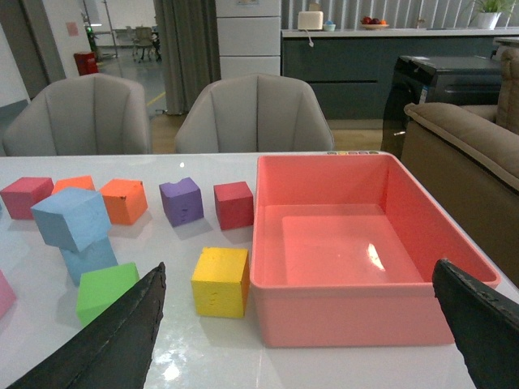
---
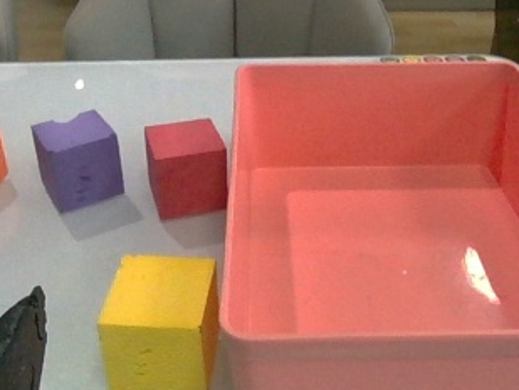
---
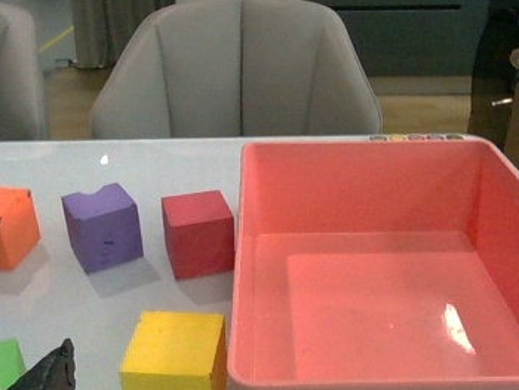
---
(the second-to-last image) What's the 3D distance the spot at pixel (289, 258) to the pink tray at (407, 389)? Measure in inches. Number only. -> 8.0
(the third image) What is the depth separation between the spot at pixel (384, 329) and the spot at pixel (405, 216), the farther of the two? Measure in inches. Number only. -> 5.0
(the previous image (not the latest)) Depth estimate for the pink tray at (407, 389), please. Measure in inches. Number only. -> 13.1
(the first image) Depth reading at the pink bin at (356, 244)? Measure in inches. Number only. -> 20.6
